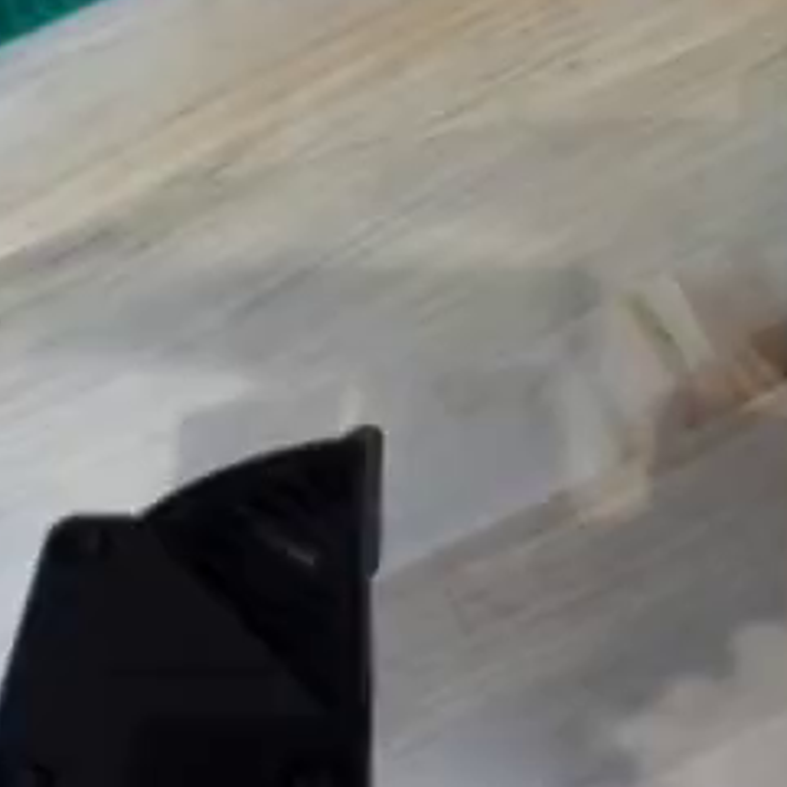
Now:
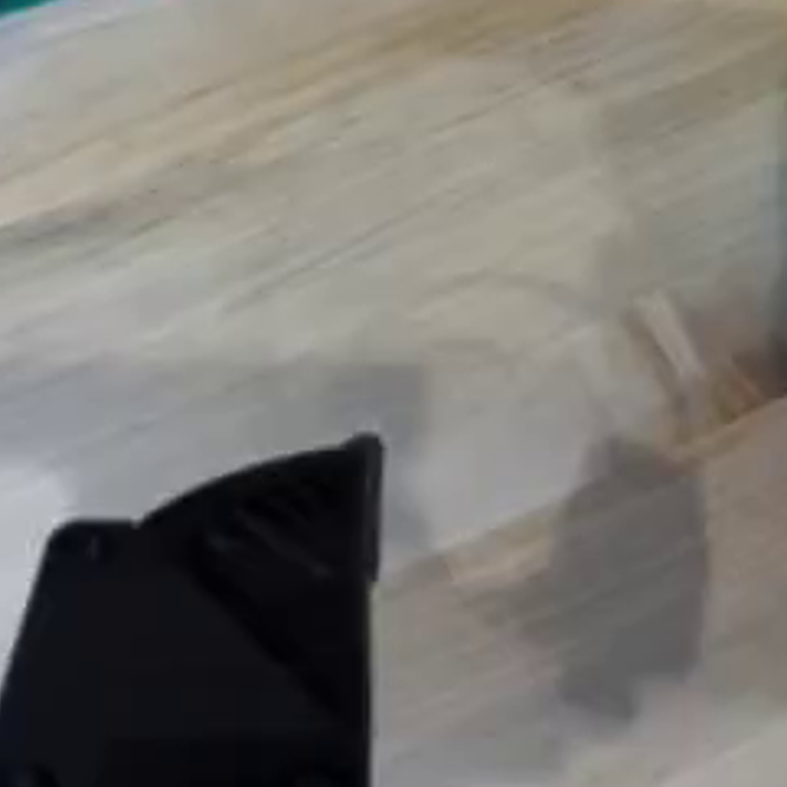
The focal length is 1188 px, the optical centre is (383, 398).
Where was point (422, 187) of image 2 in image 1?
[417, 184]
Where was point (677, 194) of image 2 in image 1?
[682, 170]
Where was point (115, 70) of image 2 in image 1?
[109, 91]
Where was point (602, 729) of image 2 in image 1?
[608, 721]
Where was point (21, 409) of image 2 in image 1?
[40, 427]
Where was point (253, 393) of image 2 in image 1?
[258, 399]
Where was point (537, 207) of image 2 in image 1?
[535, 195]
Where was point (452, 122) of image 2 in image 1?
[445, 115]
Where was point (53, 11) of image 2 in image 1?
[47, 38]
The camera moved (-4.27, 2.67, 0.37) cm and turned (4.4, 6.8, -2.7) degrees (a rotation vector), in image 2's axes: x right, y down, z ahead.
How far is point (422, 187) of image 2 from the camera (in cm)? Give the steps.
Same point in image 1: (417, 184)
Lens distortion: small
With the camera's turn undone = (417, 184) rotated by (-4.4, -6.8, 2.7) degrees = (284, 275)
Shift in x = 284 − 422 = -138 px
Pixels from centre = 284 − 383 = -99 px
Depth = (focal length × move right − pixels from centre × move ahead) / shift = (1188 × (-4.27) − (-99) × 0.37) / (-138) = (-5072.76 − (-36.63)) / (-138) = -5036.13 / (-138) = 36.5 cm
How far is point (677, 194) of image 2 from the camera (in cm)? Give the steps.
Same point in image 1: (682, 170)
Lens distortion: small
With the camera's turn undone = (682, 170) rotated by (-4.4, -6.8, 2.7) degrees = (541, 278)
Shift in x = 541 − 677 = -136 px
Pixels from centre = 541 − 383 = 158 px
Depth = (focal length × move right − pixels from centre × move ahead) / shift = (1188 × (-4.27) − 158 × 0.37) / (-136) = (-5072.76 − 58.46) / (-136) = -5131.22 / (-136) = 37.7 cm
